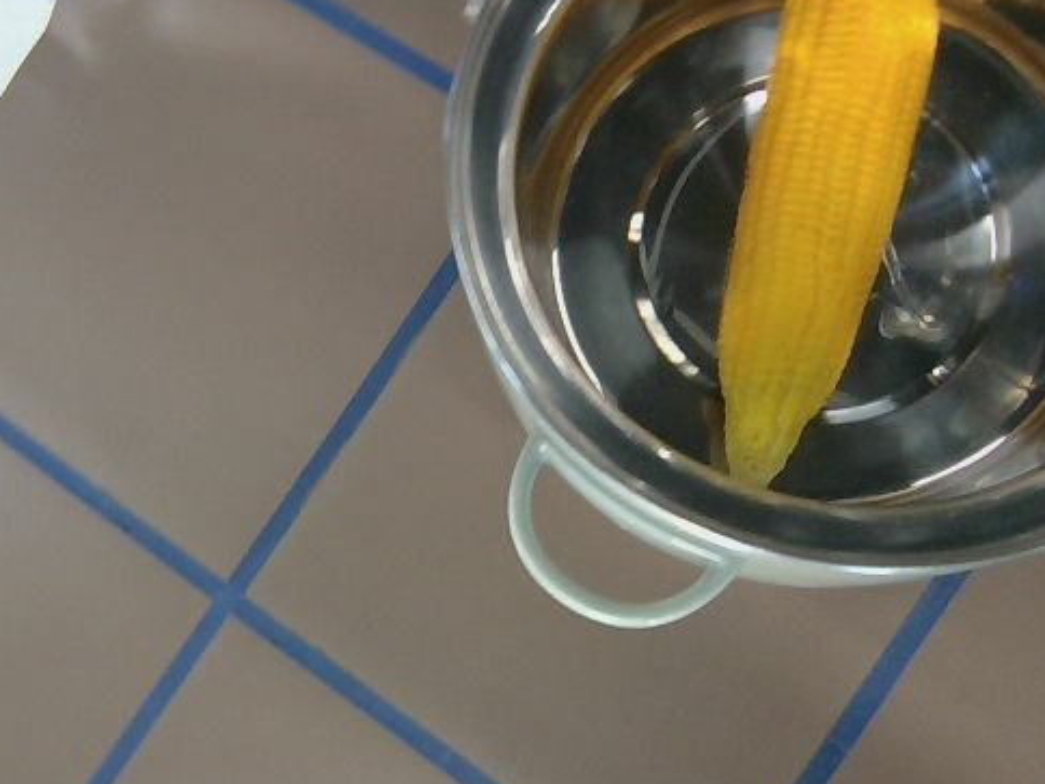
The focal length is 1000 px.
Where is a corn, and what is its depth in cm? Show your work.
Location: (858, 35)
Edge pixels: (742, 199), (889, 233)
Size in the image = sqrt((889 - 742)^2 + (233 - 199)^2) = 151 px
Real size ≈ 4.8 cm
Depth = focal length * real size / size in the image = 1000 * 4.8 / 151 = 31.8 cm
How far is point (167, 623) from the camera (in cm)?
43.9
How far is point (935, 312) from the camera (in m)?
0.362
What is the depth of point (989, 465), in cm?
34.5
